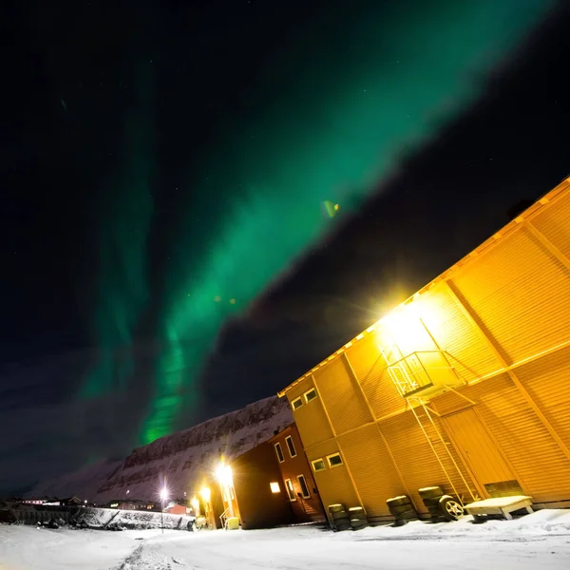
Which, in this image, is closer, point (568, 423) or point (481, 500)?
point (568, 423)

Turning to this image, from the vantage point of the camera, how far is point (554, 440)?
10.1m

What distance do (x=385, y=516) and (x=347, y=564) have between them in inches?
382

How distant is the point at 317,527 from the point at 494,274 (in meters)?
18.5

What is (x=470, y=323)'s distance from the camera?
40.5 feet

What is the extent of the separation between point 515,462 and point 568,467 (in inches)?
62.3

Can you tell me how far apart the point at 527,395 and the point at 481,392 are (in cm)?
164

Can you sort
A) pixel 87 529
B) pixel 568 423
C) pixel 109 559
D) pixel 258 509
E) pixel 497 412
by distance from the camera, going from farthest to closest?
pixel 87 529
pixel 258 509
pixel 109 559
pixel 497 412
pixel 568 423

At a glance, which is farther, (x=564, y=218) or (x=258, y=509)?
(x=258, y=509)

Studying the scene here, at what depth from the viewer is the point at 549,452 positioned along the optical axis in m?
10.2

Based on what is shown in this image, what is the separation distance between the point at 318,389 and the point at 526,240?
13811 mm

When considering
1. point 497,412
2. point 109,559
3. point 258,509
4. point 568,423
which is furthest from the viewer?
point 258,509

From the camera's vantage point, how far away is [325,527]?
730 inches

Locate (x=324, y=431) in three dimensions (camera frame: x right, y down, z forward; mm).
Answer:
(2542, 9462, 19422)

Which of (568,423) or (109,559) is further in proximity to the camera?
(109,559)

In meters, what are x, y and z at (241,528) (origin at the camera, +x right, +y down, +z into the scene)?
(-3.99, 22.48, 27.80)

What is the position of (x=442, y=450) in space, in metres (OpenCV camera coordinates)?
(6.99, 7.37, 13.39)

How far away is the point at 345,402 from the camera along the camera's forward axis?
17.8 metres

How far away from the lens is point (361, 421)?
16859mm

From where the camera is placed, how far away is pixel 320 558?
8.90 meters

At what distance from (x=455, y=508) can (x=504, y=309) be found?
27.0 feet

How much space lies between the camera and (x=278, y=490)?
91.4ft

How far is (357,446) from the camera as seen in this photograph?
1705 centimetres
